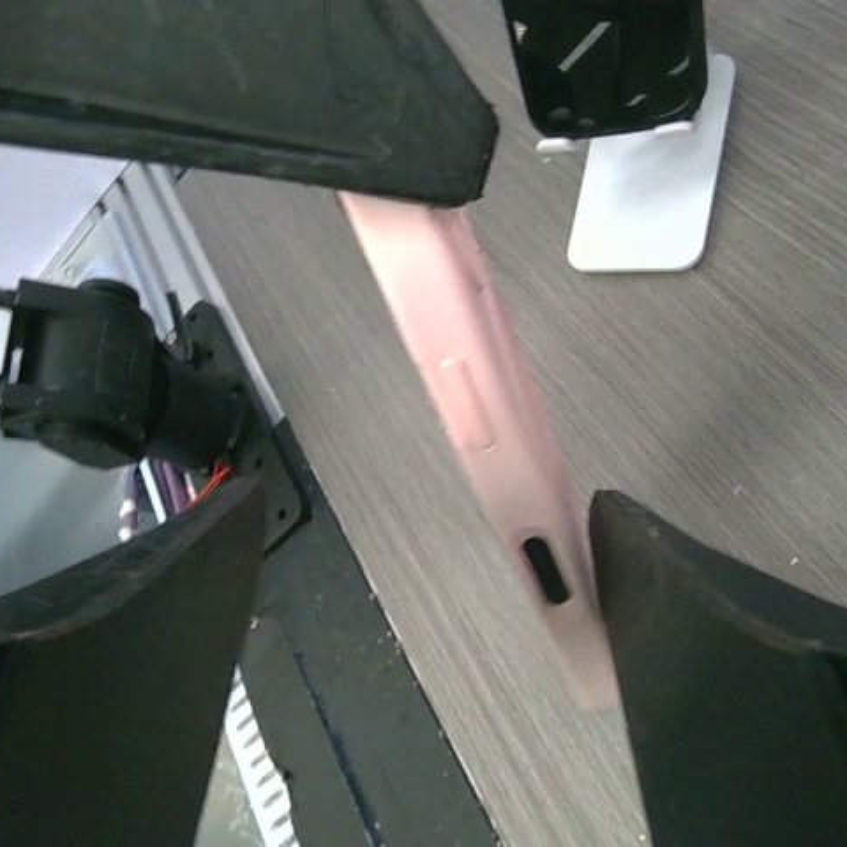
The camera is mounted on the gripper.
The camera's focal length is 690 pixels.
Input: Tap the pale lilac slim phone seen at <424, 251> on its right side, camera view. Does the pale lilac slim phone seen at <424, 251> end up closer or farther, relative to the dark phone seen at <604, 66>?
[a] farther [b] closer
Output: [a]
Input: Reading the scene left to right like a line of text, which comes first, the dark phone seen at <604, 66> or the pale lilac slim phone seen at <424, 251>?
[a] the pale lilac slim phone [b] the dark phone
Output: [a]
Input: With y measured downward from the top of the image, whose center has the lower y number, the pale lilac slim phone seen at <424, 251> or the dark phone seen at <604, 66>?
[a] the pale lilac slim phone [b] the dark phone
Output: [b]
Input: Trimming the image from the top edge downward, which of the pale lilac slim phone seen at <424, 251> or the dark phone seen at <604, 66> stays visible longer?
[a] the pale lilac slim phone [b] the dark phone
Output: [a]
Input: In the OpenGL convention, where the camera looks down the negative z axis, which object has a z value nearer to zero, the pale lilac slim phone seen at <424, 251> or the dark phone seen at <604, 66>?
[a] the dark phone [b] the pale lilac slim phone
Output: [b]
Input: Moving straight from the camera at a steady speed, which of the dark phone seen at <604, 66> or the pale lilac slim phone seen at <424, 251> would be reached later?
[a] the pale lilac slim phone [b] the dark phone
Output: [b]
